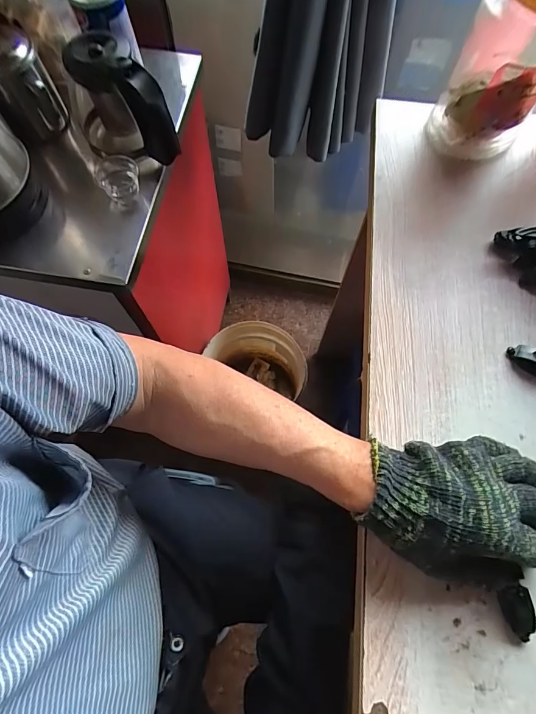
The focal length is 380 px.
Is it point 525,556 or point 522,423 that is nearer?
point 525,556

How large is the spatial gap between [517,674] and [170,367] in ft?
1.221

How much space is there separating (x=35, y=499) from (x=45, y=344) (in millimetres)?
109

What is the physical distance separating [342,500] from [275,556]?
0.235 m

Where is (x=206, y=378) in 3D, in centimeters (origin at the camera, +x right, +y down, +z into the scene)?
(-5.3, 2.1, 32.7)

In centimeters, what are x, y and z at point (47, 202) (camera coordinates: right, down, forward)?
(-28.2, -19.5, 50.6)

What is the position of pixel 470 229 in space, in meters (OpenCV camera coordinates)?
(0.241, -0.148, 0.456)

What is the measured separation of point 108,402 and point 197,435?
7.8 cm

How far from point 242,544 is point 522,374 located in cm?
37.7

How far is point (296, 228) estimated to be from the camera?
4.127ft

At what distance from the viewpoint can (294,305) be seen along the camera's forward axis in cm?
127.9

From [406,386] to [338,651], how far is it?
30.9cm

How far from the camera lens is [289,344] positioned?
3.269 ft

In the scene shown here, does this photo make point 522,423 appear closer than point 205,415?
No

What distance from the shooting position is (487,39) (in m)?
0.435

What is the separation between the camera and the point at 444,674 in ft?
0.920

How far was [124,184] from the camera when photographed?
484 mm

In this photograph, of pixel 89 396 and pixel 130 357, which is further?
pixel 130 357

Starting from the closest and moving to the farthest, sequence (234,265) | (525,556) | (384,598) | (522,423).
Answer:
1. (525,556)
2. (384,598)
3. (522,423)
4. (234,265)

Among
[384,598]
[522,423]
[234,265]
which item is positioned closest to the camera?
[384,598]

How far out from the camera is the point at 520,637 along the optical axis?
286mm

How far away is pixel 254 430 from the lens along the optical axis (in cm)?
31.5

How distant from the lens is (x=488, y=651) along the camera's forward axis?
0.286 meters
